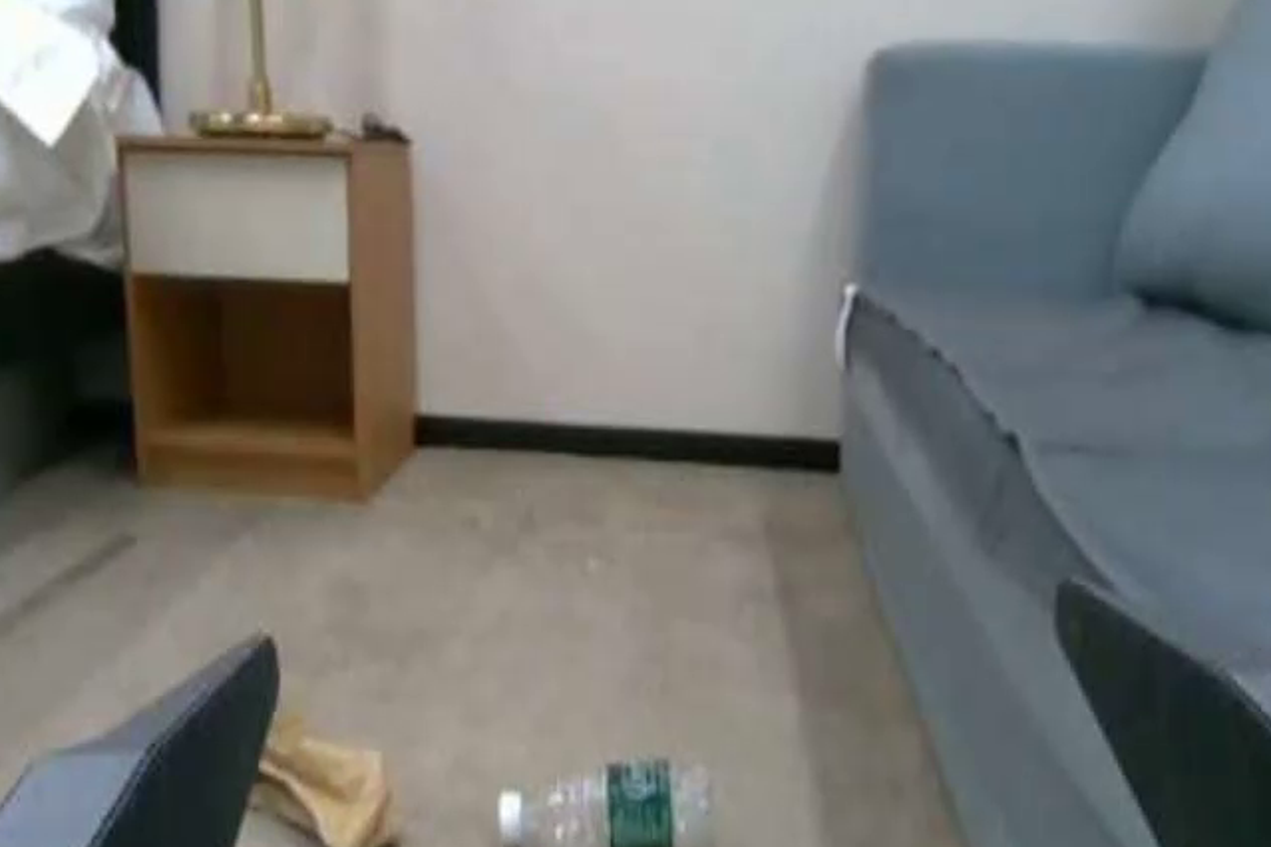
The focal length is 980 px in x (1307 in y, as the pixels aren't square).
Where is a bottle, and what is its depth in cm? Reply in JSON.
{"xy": [641, 812], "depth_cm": 81.0}
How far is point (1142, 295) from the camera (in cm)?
142.4
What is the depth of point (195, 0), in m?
1.816
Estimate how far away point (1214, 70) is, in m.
1.400
